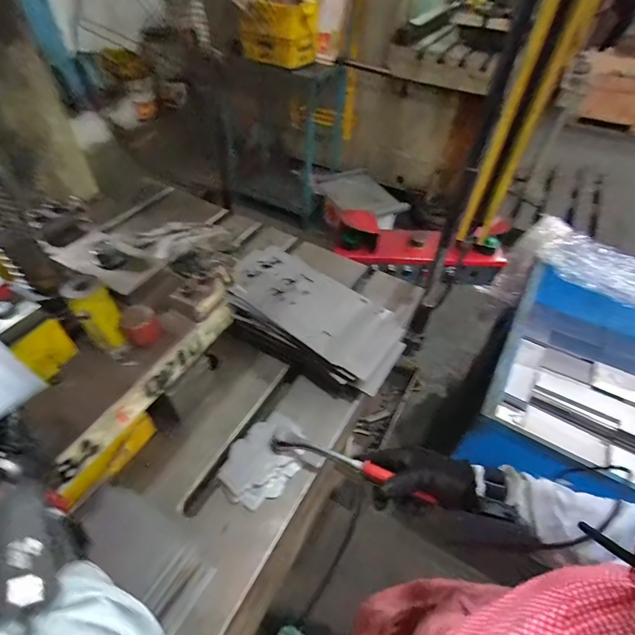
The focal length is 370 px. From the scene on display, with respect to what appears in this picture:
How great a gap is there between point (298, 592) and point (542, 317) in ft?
4.355

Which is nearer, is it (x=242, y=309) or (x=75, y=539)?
(x=75, y=539)

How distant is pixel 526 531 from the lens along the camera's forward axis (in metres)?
0.383

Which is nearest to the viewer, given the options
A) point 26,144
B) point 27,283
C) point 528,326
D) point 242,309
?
point 27,283

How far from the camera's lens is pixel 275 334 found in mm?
612

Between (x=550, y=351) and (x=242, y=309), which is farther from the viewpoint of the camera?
(x=550, y=351)

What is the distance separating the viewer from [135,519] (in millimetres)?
447

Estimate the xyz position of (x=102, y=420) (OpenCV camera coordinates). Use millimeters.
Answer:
(-244, 116, 424)

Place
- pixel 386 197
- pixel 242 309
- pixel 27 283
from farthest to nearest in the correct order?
pixel 386 197 → pixel 242 309 → pixel 27 283

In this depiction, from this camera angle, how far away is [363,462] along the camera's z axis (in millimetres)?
469

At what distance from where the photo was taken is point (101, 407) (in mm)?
423

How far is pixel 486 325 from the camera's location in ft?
5.378

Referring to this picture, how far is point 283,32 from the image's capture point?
1.956m

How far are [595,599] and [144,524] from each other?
1.446 ft

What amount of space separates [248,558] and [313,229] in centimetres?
247.8

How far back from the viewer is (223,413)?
0.578 meters

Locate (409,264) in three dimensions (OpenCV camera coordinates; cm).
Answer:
(31.0, -17.8, 126.8)

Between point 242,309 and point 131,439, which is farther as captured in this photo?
point 242,309

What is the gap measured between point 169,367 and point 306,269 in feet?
1.036

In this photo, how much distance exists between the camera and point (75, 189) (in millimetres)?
864

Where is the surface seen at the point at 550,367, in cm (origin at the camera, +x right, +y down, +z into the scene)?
(86.9, 18.8, 139.7)

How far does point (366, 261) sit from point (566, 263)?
30.19 inches

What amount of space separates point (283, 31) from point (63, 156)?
1.652 meters
